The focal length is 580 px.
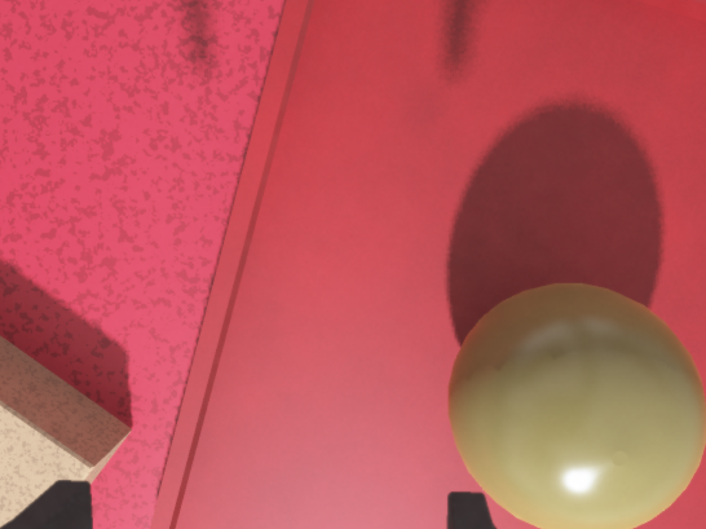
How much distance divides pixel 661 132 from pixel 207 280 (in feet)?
0.505

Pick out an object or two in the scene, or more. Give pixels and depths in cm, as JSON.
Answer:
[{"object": "tray", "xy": [462, 205], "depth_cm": 18.7}, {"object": "ball", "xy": [577, 410], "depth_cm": 12.8}]

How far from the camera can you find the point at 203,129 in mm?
190

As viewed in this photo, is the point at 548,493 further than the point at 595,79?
No

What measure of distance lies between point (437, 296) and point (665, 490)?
85mm

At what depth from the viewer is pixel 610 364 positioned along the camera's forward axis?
13.0cm

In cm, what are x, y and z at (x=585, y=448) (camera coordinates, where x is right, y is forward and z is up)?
(5.1, 12.7, -4.1)

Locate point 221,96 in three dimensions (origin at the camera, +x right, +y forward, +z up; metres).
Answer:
(-0.042, 0.188, 0.054)

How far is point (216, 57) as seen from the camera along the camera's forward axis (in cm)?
18.7

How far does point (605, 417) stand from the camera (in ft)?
0.414

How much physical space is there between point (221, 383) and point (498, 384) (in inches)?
3.86

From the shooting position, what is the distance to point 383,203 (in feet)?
0.615

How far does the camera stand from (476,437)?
0.472ft

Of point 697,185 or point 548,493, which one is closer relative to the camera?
point 548,493

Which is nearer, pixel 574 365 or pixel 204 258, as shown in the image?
pixel 574 365

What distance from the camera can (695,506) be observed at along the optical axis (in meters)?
0.196

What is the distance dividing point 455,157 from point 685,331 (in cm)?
9.6

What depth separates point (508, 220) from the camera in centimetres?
18.7
